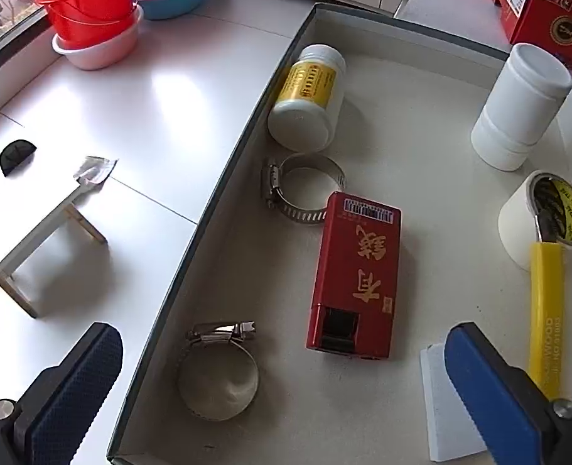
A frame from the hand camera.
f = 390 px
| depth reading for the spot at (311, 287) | 0.17 m |
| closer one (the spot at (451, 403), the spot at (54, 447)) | the spot at (54, 447) |
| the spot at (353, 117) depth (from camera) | 0.22 m |
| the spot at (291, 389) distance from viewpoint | 0.15 m |
